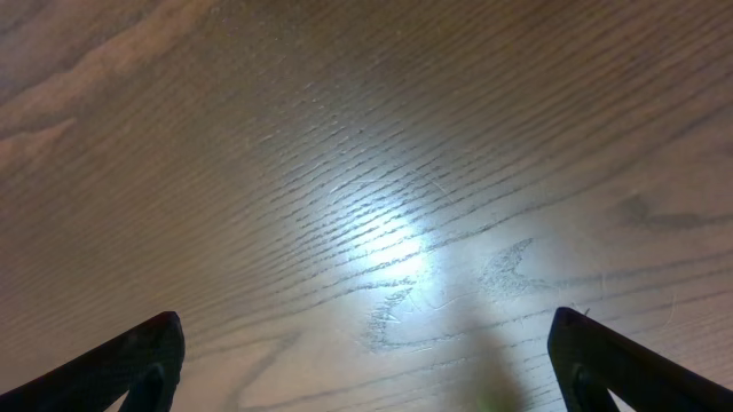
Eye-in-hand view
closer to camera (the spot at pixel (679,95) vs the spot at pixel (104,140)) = spot at pixel (679,95)
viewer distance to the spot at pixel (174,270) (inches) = 9
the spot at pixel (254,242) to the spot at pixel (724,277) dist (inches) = 11
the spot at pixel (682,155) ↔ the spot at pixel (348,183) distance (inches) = 7
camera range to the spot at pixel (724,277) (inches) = 8
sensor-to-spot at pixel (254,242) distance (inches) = 9
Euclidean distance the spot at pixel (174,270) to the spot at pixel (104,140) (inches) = 4
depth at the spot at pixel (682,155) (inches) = 7
